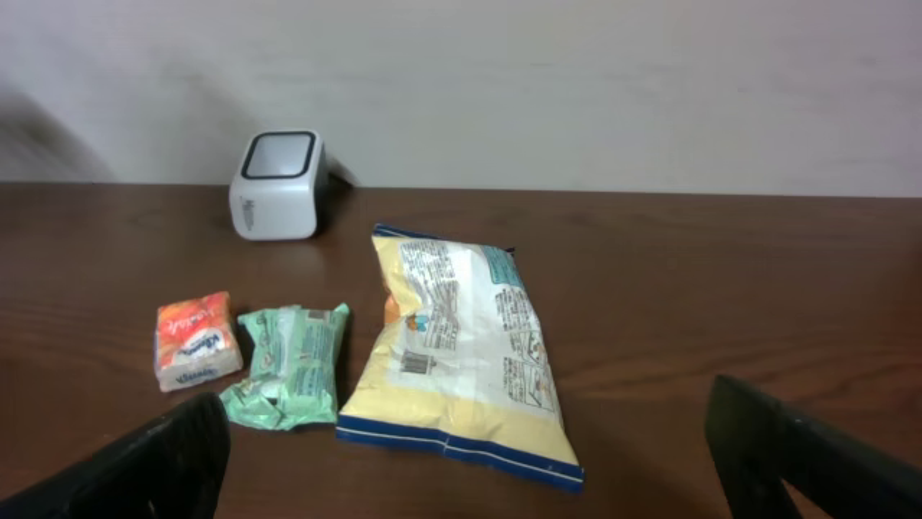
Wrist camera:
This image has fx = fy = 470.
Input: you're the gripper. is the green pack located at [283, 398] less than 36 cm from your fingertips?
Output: yes
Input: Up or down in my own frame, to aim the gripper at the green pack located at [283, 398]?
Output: down
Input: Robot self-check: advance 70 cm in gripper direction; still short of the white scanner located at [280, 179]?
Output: no
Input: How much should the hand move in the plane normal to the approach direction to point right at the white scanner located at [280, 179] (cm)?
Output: 18.6 left / 5.6 down
